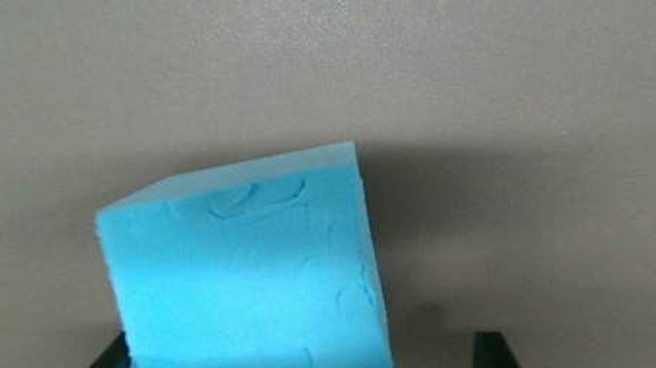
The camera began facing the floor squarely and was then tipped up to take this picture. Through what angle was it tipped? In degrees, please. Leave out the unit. 10
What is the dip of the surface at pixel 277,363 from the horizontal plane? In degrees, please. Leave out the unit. 1
